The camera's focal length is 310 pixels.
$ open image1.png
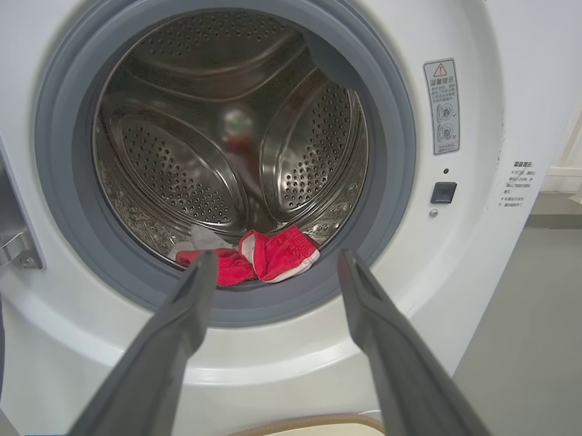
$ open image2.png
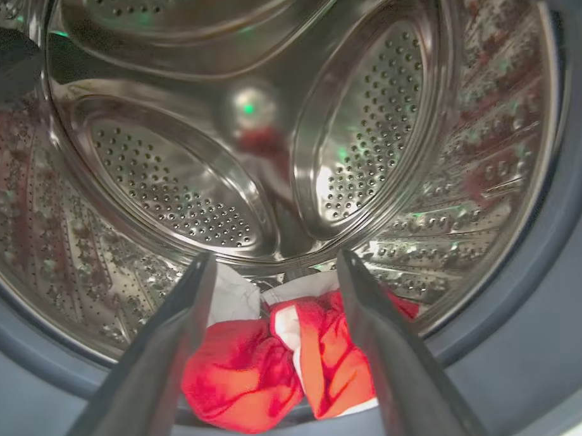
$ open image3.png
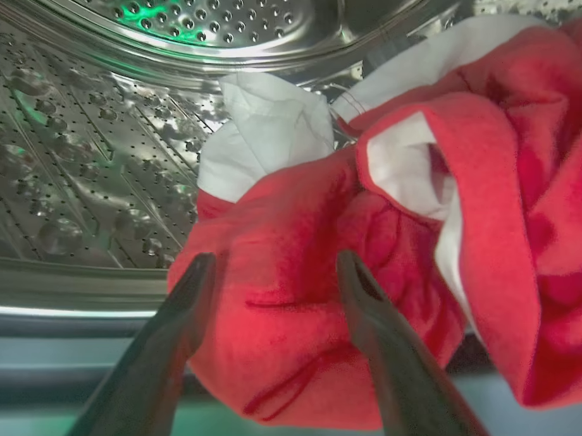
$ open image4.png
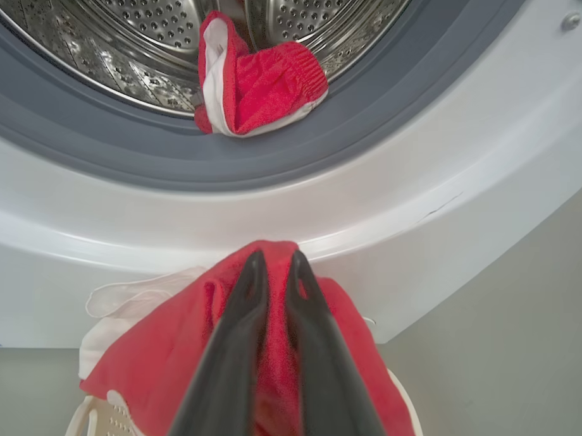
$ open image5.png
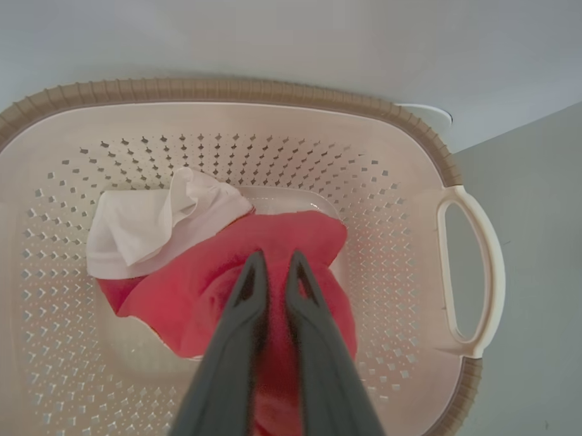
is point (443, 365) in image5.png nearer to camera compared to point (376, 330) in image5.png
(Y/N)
Y

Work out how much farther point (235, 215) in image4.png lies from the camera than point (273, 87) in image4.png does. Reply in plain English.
That's about 45mm.

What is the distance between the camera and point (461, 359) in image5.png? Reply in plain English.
Depth: 161mm.

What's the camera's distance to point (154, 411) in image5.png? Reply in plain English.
202mm from the camera.

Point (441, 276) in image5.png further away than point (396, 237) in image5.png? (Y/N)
N

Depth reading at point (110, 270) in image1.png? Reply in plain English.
Roughly 294mm.

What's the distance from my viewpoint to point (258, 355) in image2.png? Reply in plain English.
Point (258, 355) in image2.png sits about 203mm away.

